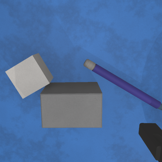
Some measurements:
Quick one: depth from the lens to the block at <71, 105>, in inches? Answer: I'd estimate 6.1 inches.
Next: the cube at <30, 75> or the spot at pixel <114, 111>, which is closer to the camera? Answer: It looks like the cube at <30, 75> is nearer.
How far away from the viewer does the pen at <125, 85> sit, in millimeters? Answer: Close to 190 millimeters.
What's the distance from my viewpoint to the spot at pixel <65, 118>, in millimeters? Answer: 158 millimeters, roughly.
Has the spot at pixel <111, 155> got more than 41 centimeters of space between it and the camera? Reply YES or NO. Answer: NO
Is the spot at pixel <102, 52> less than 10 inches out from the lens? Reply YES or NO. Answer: YES
